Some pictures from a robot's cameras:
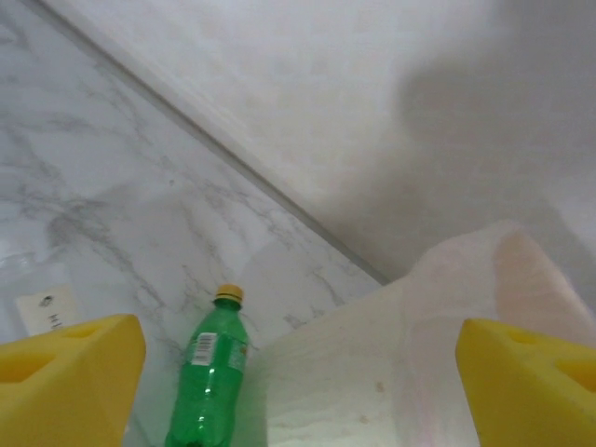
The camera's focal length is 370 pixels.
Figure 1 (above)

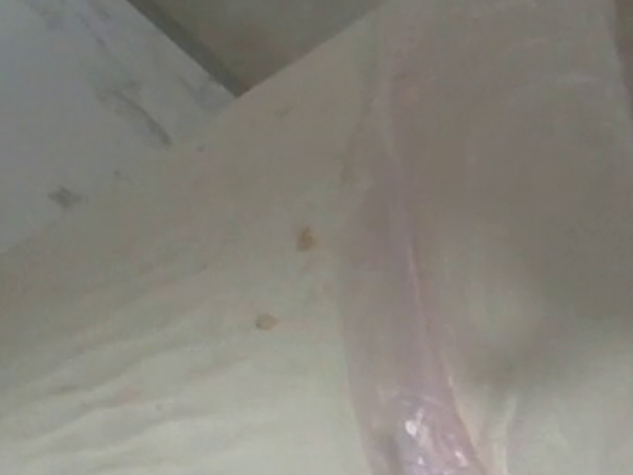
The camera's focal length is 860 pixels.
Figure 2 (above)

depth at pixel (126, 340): 27.0 centimetres
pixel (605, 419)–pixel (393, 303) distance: 5.4 centimetres
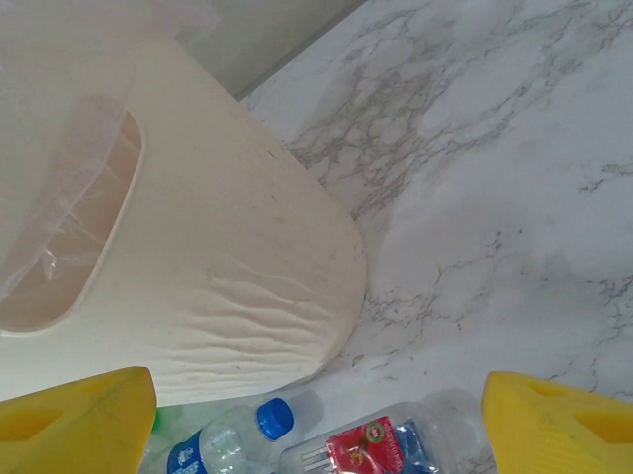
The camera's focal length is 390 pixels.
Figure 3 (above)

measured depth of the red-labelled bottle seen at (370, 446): 25.8 centimetres
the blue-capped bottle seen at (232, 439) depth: 32.8 centimetres
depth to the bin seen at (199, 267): 18.6 centimetres
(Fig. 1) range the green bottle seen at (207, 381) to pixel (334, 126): 35.2 centimetres
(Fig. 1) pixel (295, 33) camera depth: 42.6 centimetres
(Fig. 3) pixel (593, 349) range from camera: 25.3 centimetres
